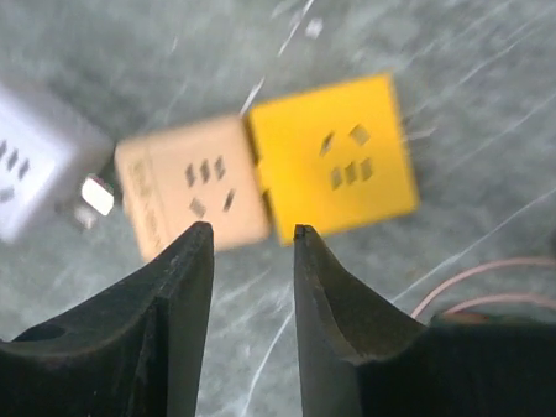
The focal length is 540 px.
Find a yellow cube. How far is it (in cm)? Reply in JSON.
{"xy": [336, 175], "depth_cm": 22.7}
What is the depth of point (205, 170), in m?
0.228
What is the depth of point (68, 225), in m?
0.296
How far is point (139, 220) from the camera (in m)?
0.231
